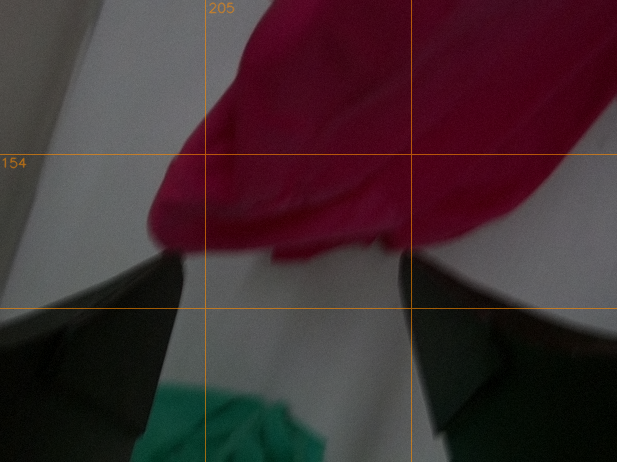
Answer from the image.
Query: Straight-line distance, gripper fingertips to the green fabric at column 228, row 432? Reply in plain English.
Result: 320 mm away.
